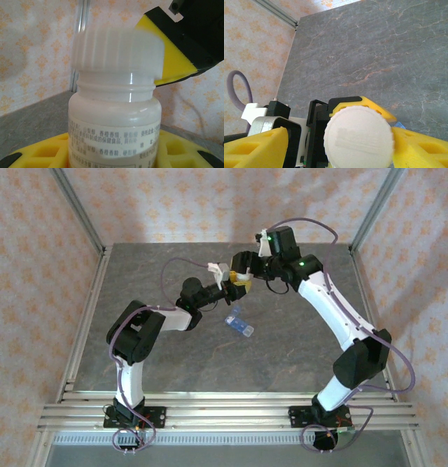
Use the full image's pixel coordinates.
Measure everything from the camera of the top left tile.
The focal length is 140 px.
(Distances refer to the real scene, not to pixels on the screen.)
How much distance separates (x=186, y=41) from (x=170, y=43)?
0.013m

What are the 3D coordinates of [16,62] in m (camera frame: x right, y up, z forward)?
(-0.295, 0.070, 0.431)

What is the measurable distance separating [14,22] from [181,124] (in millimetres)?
723

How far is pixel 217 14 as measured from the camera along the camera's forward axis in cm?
8.8

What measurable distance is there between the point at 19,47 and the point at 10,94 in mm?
152

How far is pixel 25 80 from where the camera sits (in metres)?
0.479

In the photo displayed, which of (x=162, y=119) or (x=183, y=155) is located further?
(x=162, y=119)

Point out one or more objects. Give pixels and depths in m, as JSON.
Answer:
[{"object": "ribbed white cap", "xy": [117, 49], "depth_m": 0.056}, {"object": "white pill bottle", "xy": [115, 115], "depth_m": 0.055}]

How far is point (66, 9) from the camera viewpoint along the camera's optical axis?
56.2 cm

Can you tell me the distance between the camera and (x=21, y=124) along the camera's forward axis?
40.7 centimetres

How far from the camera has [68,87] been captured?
729mm

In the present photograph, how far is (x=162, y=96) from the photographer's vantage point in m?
0.612

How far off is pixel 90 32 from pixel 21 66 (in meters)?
0.485

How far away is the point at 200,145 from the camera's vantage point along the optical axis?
19.11 inches

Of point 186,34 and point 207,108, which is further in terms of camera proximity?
point 207,108

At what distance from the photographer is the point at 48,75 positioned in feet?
1.888

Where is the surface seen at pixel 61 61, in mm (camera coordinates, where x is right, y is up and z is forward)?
(-222, 103, 628)

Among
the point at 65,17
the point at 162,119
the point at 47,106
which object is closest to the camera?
the point at 47,106
